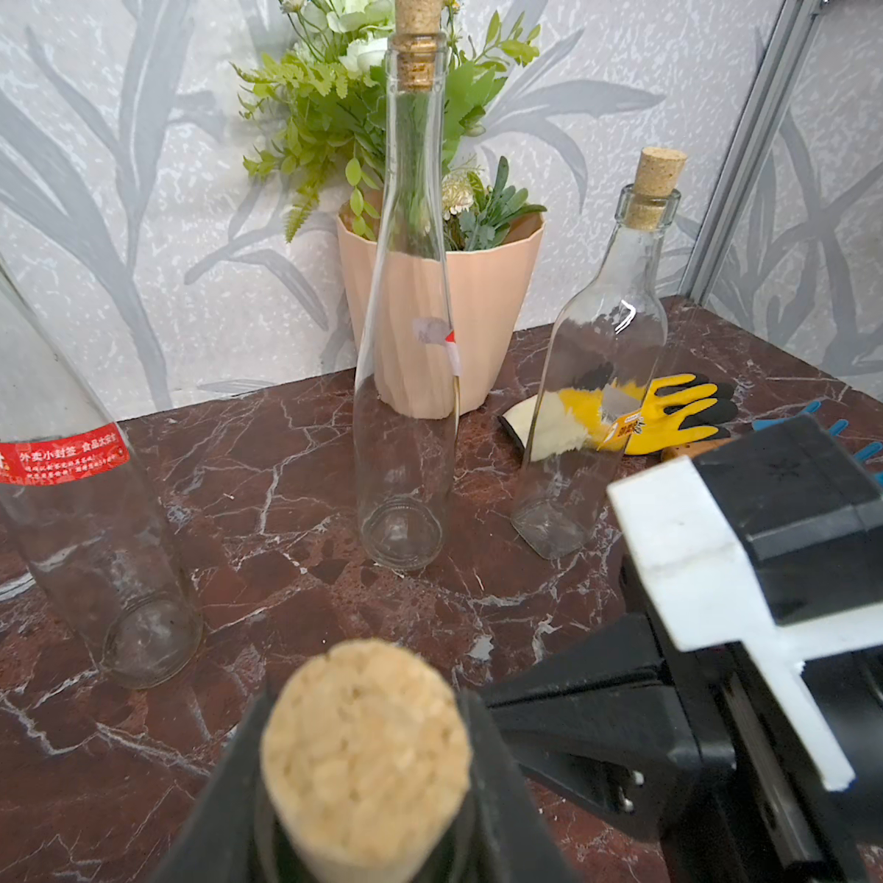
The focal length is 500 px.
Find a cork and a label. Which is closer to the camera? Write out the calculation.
Cork: pixel (364, 749), depth ≈ 6.6 cm
Label: pixel (59, 461), depth ≈ 22.9 cm
Comparison: 6.6 < 22.9
Closer: cork
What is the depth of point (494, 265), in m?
0.422
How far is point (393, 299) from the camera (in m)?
0.283
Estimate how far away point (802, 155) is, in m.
0.637
